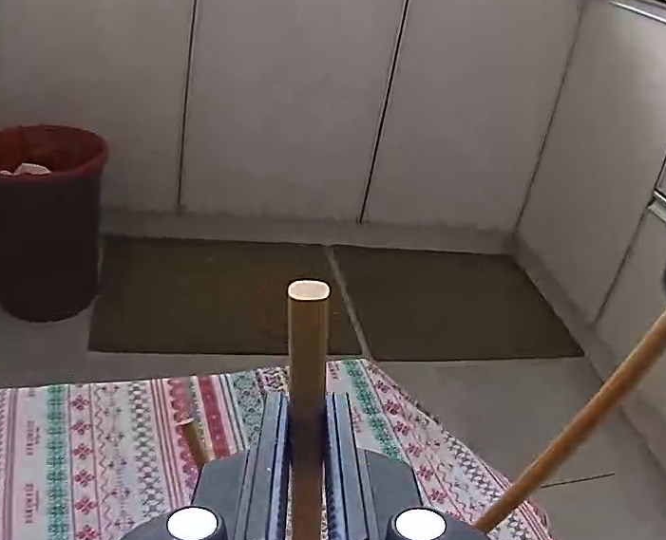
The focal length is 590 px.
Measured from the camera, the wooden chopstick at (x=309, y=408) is 11.4 centimetres away.
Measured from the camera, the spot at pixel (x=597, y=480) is 87.8 centimetres away.
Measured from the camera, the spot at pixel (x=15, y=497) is 40.9 centimetres away.
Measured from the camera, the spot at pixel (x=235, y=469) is 9.7 centimetres away.
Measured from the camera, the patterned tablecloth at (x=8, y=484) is 41.6 centimetres away.
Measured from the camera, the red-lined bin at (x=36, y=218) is 85.5 centimetres away.
